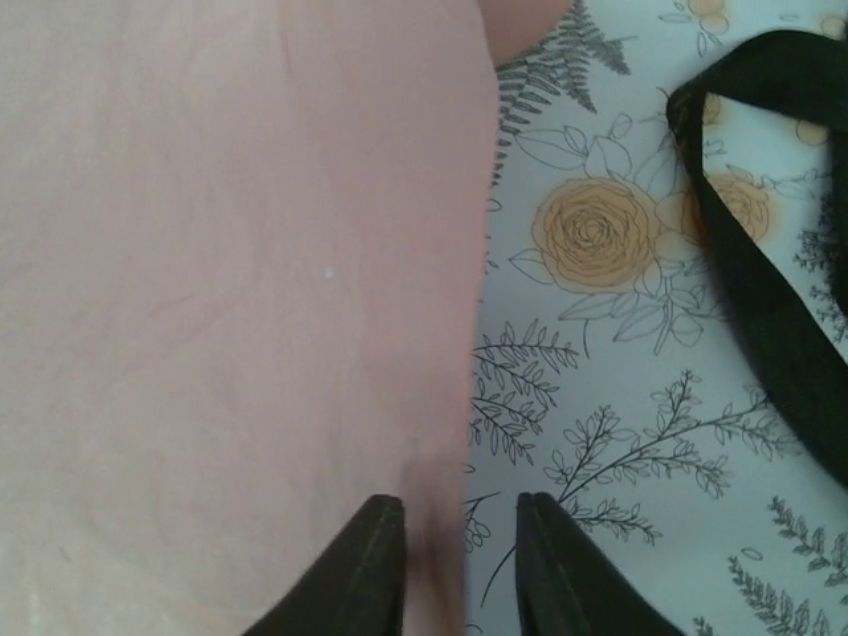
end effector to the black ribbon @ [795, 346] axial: 2.9 in
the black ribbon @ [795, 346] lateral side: Right
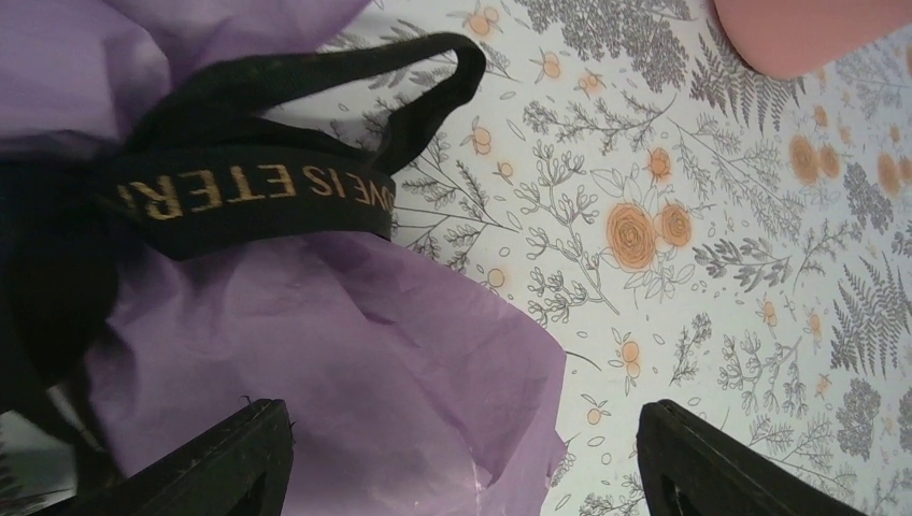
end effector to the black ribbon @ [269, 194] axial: 1.4 in
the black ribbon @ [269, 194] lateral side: Left
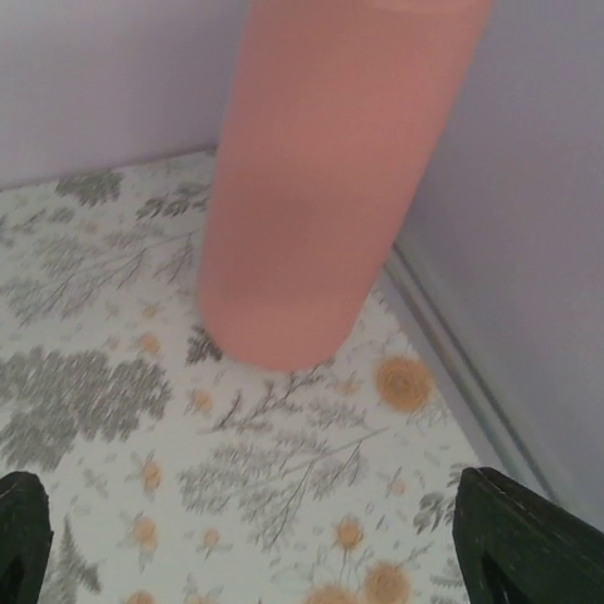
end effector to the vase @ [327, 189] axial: 6.9 in
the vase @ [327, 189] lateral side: Right
